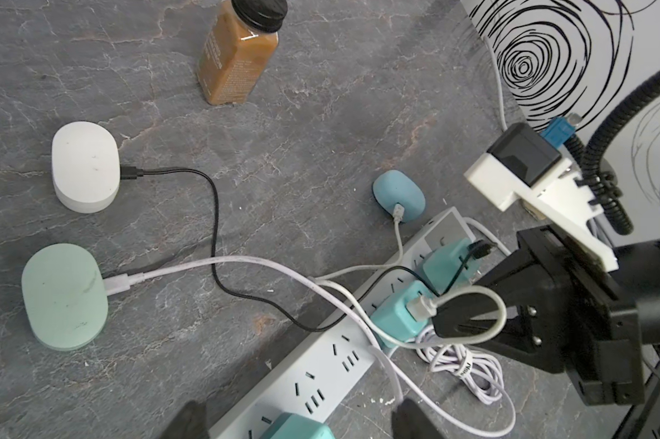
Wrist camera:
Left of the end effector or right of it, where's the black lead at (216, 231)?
Measured against the claw, the black lead at (216, 231) lies left.
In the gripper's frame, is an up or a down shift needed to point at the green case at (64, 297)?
In the end effector's frame, the vertical direction toward the green case at (64, 297) is down.
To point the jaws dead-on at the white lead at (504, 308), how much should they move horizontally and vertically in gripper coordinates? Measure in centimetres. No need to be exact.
In gripper coordinates, pointing the fingers straight at the white lead at (504, 308) calls for a shift of 14cm to the right and 8cm down.
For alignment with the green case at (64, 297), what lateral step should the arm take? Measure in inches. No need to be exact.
The side offset from the fingertips to the green case at (64, 297) works out to 5in to the left.
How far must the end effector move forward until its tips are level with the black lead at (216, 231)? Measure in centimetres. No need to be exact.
Only counting the approach direction, the black lead at (216, 231) is forward of the fingertip plane by 20cm.
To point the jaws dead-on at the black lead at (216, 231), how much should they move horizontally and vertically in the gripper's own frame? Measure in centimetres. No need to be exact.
To center the black lead at (216, 231) on the tool axis, the gripper moves 7cm to the left and 7cm down.
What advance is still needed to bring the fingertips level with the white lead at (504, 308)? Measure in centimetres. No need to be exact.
The along-axis distance from the fingertips to the white lead at (504, 308) works out to 13cm.
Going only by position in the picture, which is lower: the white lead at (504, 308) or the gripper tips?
The gripper tips are lower in the picture.
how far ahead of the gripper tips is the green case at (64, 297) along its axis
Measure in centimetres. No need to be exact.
To be level with the green case at (64, 297), the gripper must still advance 11cm.
